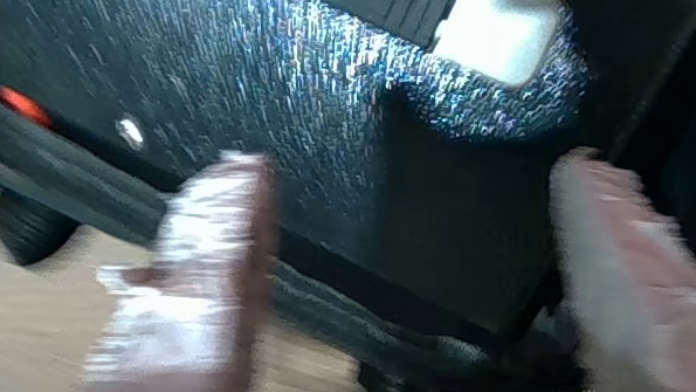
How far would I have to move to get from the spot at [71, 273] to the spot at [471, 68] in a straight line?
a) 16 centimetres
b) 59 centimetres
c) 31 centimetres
c
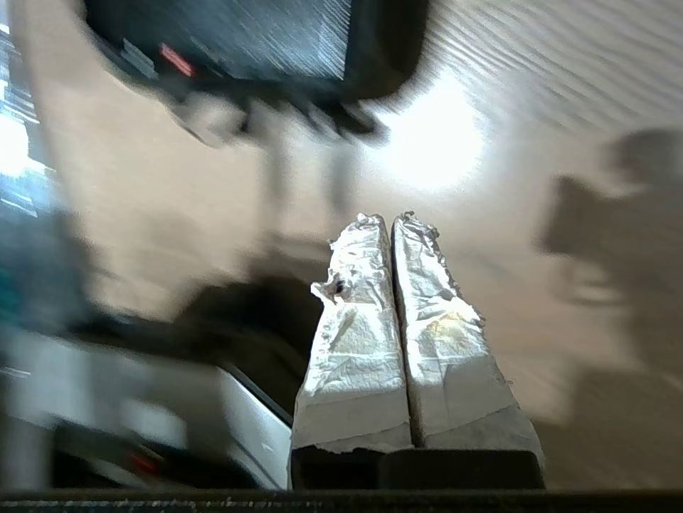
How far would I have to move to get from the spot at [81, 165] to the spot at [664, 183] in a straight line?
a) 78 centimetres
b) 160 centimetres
a
